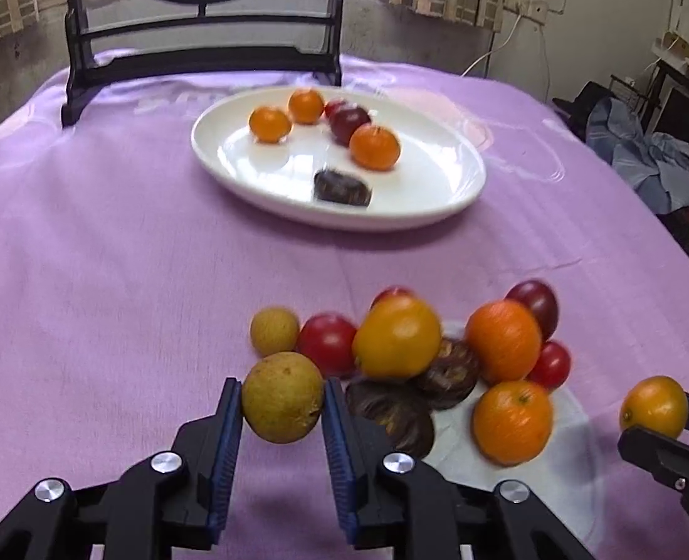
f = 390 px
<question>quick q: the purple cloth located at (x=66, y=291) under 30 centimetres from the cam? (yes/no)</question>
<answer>yes</answer>
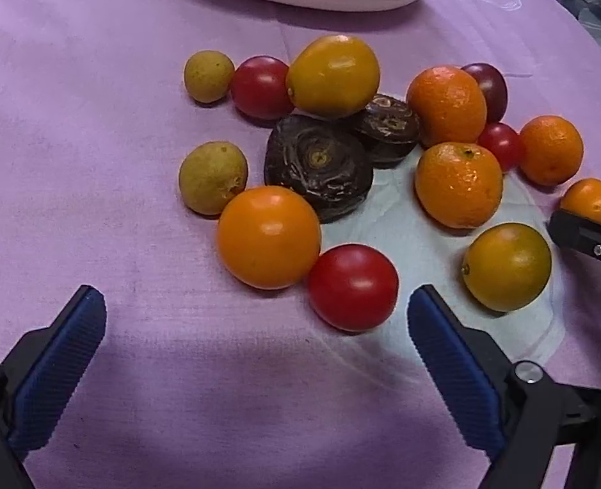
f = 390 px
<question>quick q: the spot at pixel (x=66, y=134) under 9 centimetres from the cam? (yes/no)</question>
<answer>no</answer>
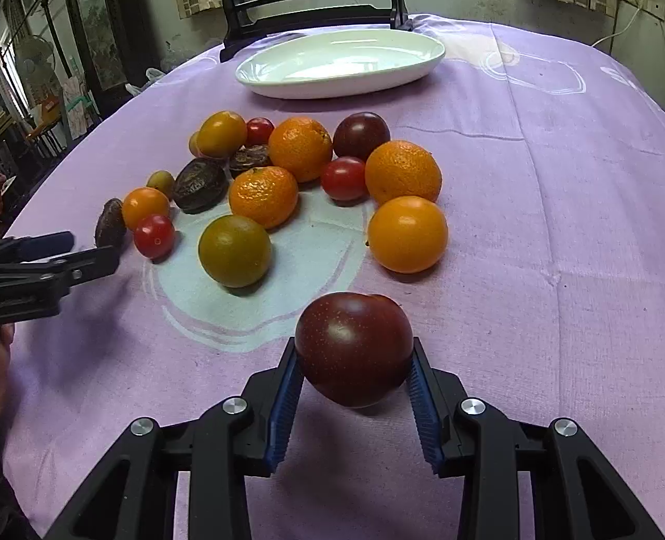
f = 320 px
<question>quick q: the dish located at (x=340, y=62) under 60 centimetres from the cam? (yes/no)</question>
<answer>yes</answer>
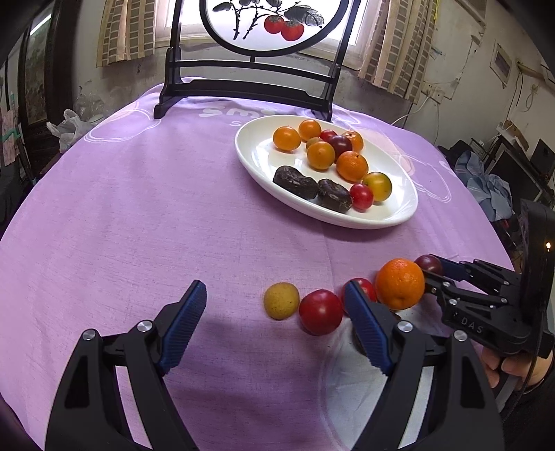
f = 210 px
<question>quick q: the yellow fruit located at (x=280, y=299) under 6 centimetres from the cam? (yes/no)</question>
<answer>no</answer>
